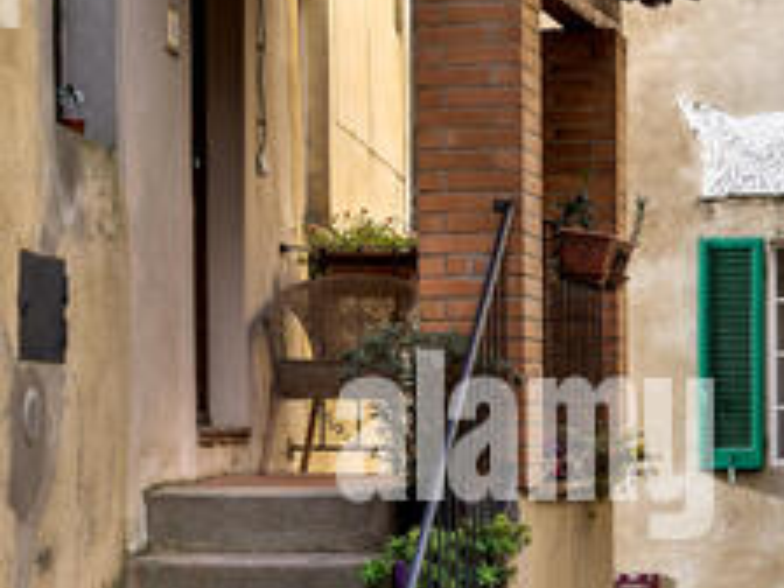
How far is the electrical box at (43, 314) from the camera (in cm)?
693.8
